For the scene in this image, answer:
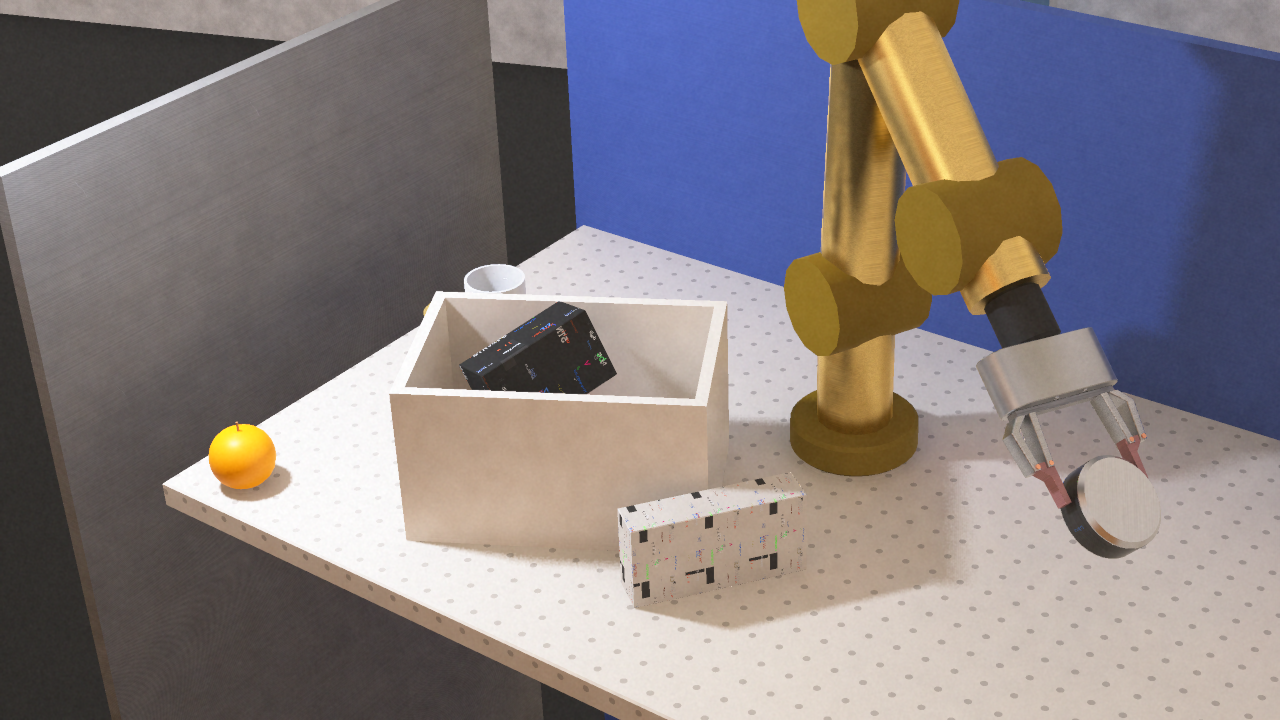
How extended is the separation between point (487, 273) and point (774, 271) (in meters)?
0.362

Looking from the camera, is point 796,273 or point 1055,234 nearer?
point 1055,234

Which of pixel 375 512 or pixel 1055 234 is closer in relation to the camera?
pixel 1055 234

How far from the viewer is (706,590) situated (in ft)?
6.027

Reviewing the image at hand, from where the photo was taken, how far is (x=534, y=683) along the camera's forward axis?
118.84 inches

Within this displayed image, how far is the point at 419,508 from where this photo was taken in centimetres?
190.5

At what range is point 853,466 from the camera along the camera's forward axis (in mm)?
1985

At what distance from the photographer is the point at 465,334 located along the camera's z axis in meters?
2.019

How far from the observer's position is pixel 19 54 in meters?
5.659

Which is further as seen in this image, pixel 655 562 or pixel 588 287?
pixel 588 287

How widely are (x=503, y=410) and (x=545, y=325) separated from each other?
12.4cm

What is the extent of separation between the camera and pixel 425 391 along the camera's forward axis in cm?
184.1

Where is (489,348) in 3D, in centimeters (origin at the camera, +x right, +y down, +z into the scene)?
(-14.8, -1.1, 193.2)

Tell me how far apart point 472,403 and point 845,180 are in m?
0.410

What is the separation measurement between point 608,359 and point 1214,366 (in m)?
0.636

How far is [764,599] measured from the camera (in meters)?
1.826

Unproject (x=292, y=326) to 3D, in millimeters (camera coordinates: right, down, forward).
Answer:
(-417, -40, 2348)
